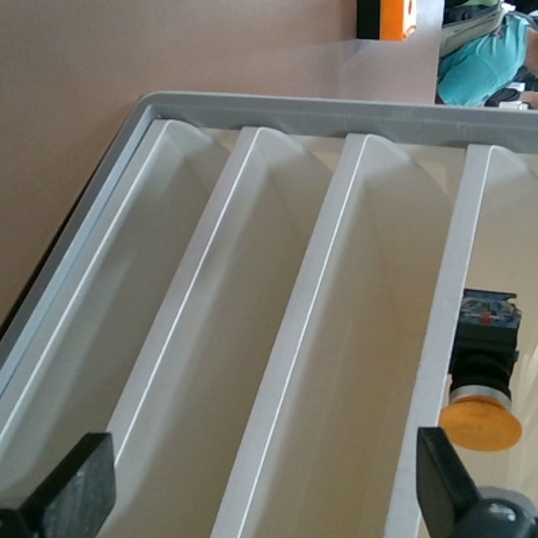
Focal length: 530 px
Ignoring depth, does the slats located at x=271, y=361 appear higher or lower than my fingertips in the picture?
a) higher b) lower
a)

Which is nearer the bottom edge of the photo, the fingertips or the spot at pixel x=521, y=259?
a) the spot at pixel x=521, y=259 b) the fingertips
b)

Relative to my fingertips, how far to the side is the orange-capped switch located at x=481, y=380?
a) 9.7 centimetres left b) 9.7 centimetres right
b)

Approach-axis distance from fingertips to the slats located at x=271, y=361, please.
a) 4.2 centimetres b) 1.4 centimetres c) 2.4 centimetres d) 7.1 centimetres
d)

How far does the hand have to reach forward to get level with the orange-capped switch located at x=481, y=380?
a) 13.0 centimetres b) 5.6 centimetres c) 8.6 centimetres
c)

